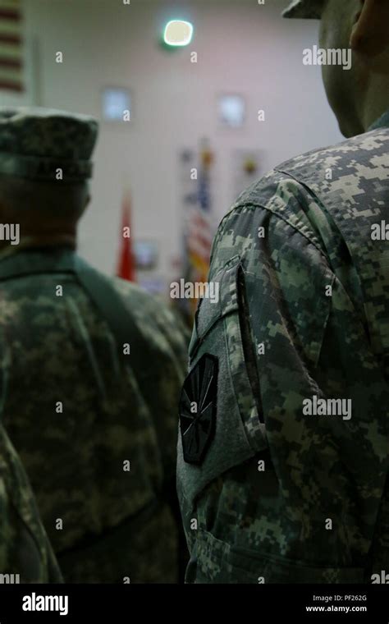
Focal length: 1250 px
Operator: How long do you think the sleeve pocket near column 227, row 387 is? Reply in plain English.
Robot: Looks like 166mm.
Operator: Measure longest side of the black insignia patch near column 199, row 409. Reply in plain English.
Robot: 77mm end to end.
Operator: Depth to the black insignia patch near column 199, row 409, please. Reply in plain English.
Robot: 867mm.
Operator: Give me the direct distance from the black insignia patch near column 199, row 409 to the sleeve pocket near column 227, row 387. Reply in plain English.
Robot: approx 33mm
